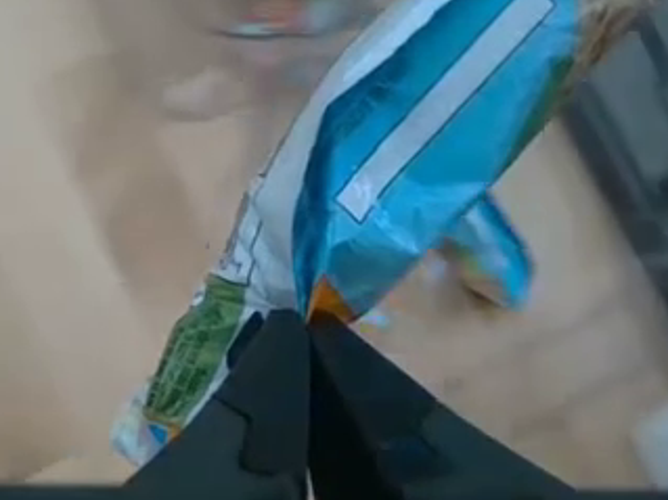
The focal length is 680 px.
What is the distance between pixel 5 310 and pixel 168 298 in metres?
0.07

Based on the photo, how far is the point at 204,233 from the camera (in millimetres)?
330

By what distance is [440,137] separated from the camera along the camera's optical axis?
10.8cm

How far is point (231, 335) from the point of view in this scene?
110 millimetres

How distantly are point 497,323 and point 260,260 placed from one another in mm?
297

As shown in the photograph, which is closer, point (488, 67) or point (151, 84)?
point (488, 67)

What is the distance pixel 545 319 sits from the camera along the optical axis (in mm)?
400

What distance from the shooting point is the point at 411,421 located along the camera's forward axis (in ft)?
0.23

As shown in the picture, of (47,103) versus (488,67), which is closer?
(488,67)

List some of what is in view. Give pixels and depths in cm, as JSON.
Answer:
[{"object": "bright blue granola bar", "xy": [474, 78], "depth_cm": 10.9}]

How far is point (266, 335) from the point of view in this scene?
3.45 inches

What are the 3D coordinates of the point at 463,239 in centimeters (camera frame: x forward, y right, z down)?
(37.6, 6.8, -0.6)

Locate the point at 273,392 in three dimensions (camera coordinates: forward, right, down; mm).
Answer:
(73, -7, 15)

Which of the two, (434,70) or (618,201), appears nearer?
(434,70)

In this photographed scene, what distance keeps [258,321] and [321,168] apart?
2.6 cm

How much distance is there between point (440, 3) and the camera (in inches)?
4.26

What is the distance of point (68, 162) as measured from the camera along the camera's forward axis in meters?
0.31

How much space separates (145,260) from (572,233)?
0.25 metres
